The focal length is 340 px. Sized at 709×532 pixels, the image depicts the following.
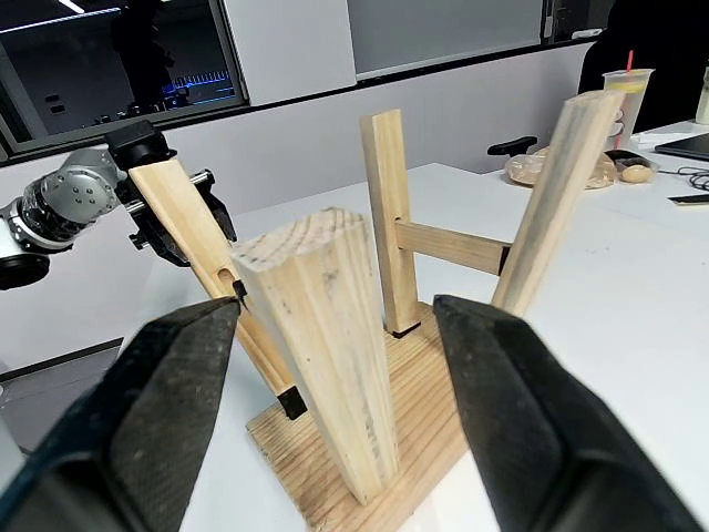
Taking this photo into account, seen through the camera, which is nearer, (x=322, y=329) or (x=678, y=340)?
(x=322, y=329)

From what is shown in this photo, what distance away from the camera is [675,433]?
221 millimetres

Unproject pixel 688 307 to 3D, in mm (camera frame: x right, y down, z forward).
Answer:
(322, 21, 315)

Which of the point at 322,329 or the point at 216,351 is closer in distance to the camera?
the point at 216,351

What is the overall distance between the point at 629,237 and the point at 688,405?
0.912 feet

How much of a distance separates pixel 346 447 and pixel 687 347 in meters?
0.30

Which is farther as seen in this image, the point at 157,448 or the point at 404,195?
the point at 404,195

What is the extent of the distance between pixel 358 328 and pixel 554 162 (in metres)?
0.12

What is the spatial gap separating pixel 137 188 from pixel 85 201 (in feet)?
0.42

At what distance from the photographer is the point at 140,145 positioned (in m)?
0.25

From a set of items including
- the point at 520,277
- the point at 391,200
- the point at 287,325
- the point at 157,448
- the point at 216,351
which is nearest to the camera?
the point at 157,448

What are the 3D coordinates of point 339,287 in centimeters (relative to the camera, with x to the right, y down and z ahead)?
(-0.4, 0.1, 12.8)

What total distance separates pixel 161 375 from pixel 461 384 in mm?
66

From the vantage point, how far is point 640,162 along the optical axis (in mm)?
608

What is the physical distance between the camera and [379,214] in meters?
0.27

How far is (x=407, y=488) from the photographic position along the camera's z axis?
0.22 metres

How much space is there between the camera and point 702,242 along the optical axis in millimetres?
397

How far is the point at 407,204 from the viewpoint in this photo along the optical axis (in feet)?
0.90

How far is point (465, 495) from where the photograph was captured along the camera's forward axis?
8.58 inches

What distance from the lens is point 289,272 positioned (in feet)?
0.37

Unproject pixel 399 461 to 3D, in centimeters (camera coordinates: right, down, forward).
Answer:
(3.4, 11.8, 22.5)

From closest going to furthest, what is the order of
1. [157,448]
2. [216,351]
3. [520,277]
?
1. [157,448]
2. [216,351]
3. [520,277]

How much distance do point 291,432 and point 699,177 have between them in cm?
75.5
